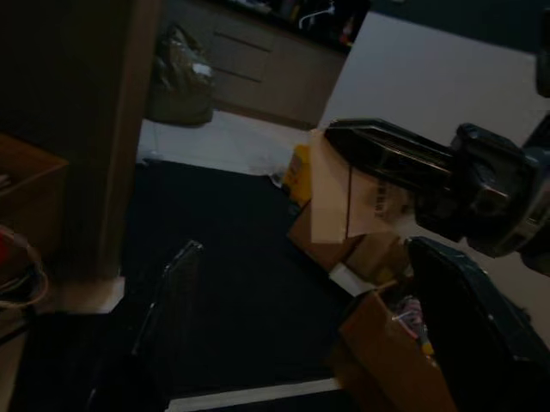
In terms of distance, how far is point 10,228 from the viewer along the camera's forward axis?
498mm

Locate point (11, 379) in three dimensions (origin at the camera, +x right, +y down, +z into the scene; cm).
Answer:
(-58.9, 38.7, 76.6)

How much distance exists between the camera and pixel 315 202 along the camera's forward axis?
199 mm

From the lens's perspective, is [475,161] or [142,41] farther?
[142,41]

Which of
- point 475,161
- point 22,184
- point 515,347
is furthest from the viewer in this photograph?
point 22,184

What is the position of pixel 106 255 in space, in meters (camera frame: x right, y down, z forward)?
(-0.489, 0.145, 0.985)

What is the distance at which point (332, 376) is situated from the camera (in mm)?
1031

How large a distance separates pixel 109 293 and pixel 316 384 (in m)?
0.649

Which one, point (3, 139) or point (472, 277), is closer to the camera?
point (472, 277)

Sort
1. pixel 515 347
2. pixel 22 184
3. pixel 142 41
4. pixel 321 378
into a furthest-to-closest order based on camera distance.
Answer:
1. pixel 321 378
2. pixel 142 41
3. pixel 22 184
4. pixel 515 347

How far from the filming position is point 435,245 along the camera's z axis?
103mm

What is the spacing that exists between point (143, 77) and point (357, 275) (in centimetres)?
97.3

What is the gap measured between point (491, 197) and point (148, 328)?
0.155 metres

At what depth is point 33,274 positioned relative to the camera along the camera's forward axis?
58.8 cm

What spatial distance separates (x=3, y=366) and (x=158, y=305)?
98.3 centimetres

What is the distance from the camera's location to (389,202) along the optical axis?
199 millimetres

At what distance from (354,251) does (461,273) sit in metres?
1.262

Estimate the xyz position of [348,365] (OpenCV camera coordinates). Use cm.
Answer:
(19.6, 45.9, 99.1)

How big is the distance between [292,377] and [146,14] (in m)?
0.971

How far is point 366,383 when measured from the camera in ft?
3.124

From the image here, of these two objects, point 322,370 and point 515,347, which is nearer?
point 515,347

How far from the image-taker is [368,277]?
50.83 inches

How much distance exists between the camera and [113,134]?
32.26 inches
